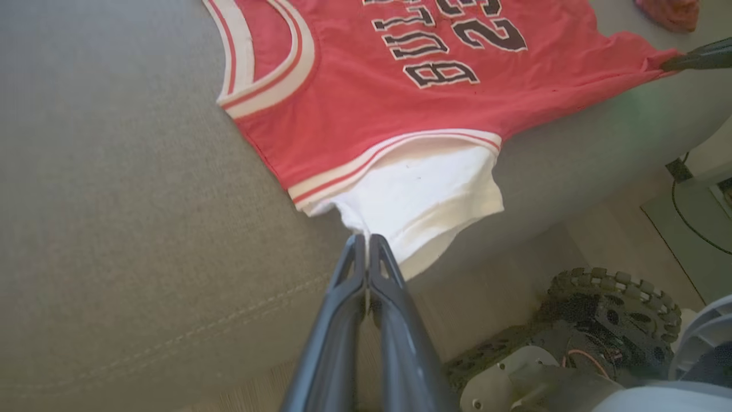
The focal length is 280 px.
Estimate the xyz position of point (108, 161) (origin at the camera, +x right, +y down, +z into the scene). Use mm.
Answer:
(-165, -36, 172)

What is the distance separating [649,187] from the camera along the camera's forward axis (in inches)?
29.69

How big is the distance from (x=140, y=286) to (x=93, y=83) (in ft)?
0.493

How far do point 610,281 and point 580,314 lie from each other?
0.242 ft

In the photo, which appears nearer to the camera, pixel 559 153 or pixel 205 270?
pixel 205 270

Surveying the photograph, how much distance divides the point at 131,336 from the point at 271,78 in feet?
0.632

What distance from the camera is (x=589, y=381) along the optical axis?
0.286m

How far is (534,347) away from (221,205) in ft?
1.496

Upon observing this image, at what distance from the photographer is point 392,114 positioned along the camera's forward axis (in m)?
0.220

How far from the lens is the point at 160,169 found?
6.95 inches

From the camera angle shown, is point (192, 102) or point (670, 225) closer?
point (192, 102)

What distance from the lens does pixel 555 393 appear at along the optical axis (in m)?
0.303

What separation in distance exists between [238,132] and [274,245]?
0.084 meters

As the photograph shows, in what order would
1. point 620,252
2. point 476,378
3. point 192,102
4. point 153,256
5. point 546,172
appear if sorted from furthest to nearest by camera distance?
point 620,252, point 476,378, point 546,172, point 192,102, point 153,256

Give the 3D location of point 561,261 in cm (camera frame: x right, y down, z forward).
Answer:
(44.2, 9.8, 62.3)

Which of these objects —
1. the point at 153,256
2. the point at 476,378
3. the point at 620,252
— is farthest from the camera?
the point at 620,252

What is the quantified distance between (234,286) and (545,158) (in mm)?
295

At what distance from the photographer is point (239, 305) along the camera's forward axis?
176 mm

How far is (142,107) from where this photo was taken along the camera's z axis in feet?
0.610

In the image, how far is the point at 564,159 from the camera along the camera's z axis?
281 millimetres

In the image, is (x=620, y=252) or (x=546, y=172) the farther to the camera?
(x=620, y=252)

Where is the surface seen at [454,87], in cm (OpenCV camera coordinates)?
(7.8, -11.5, 24.4)

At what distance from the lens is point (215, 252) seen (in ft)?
0.572
